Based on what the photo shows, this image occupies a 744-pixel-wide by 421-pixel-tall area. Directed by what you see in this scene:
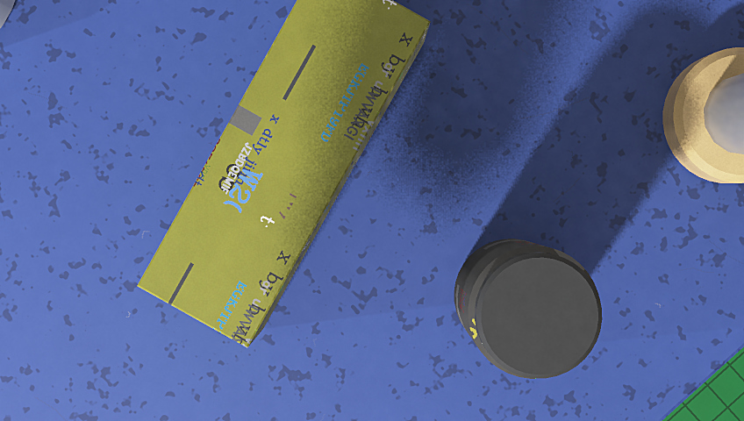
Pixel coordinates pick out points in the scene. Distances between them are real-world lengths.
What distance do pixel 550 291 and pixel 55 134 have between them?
29.3 centimetres

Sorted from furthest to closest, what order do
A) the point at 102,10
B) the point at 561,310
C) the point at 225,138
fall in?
the point at 102,10 > the point at 225,138 > the point at 561,310

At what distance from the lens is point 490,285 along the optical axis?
2.054 feet

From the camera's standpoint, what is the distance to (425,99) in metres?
0.763

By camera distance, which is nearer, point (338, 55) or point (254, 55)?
point (338, 55)

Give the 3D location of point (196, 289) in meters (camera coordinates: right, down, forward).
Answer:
(-0.082, 0.037, 0.667)

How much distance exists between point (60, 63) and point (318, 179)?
18.3 cm

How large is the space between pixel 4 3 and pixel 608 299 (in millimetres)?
354

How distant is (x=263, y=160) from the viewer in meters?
0.666

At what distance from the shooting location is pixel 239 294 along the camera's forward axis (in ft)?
2.188

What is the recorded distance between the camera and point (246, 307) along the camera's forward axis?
2.188 ft

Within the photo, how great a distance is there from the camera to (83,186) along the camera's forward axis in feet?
2.505

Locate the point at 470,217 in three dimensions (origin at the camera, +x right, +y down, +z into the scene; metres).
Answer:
(0.053, 0.004, 0.764)

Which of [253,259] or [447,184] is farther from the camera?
[447,184]

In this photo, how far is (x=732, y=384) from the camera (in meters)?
1.562

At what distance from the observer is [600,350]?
2.508ft

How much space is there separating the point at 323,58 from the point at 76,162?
173mm

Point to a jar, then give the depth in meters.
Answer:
(528, 308), 0.626 meters
